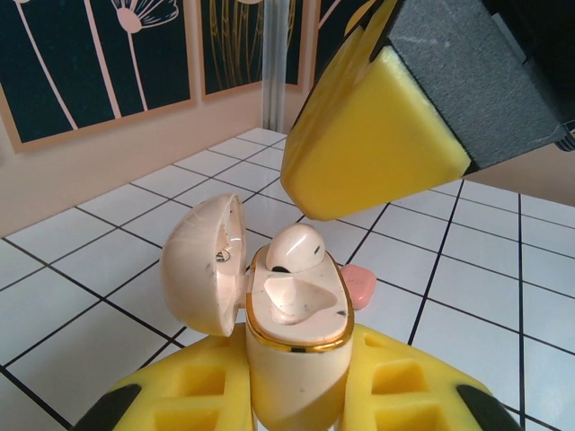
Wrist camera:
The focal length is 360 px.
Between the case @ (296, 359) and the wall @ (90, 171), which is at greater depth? wall
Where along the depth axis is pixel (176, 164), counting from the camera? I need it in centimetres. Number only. 68.3
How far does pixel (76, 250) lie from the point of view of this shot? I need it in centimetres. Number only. 44.5
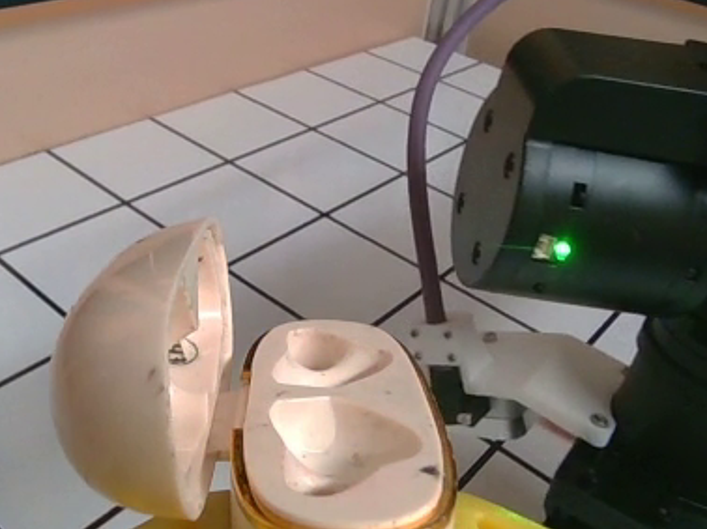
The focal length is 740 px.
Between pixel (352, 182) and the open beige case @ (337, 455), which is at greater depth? pixel (352, 182)
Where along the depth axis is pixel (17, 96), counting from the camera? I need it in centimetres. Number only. 51.8
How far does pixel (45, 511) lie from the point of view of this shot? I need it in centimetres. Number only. 30.9
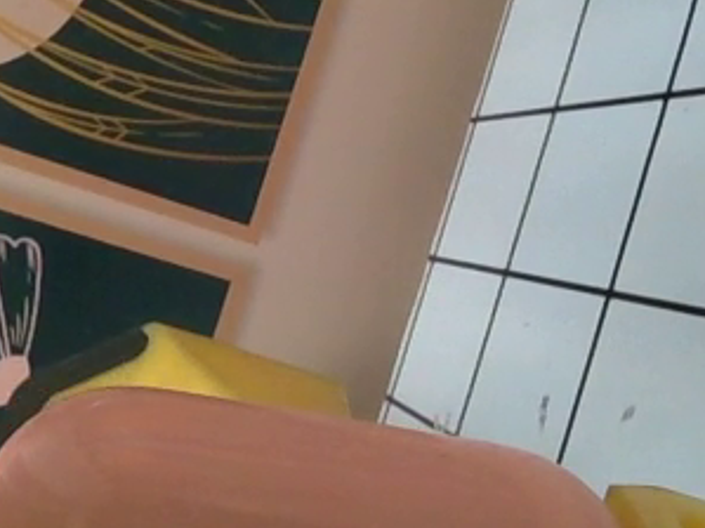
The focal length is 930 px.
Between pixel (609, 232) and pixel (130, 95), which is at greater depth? pixel (130, 95)
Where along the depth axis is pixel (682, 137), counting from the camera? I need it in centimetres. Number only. 44.1
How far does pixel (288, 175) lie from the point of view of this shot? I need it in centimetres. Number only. 69.4
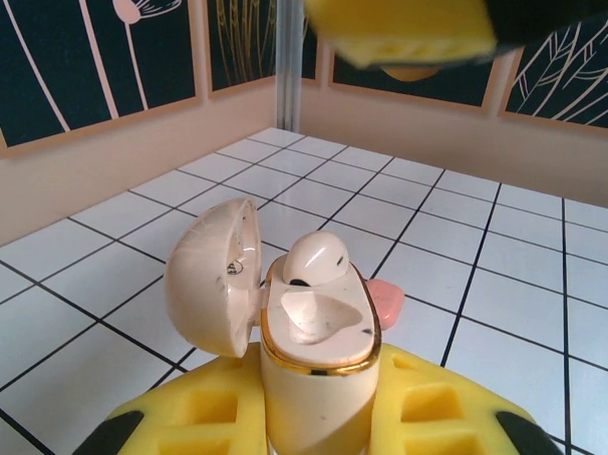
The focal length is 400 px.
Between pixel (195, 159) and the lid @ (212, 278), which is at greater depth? pixel (195, 159)
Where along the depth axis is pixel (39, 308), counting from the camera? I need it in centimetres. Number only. 39.0
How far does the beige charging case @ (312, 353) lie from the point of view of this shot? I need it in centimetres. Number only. 6.4
